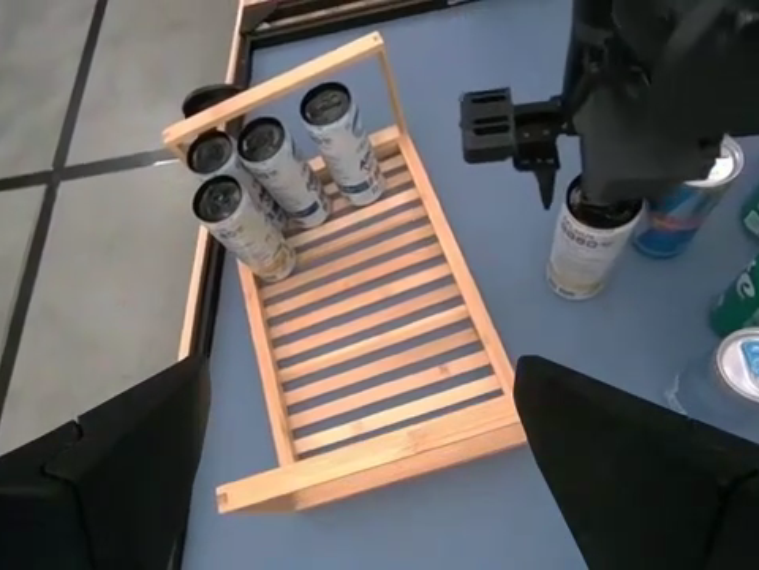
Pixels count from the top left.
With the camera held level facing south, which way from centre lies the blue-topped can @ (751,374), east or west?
West
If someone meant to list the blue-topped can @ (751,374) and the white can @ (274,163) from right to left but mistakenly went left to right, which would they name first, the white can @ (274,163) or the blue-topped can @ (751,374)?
The white can
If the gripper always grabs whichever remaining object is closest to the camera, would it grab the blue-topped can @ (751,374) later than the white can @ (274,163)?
No
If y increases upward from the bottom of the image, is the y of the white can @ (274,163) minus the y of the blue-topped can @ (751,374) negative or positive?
Positive
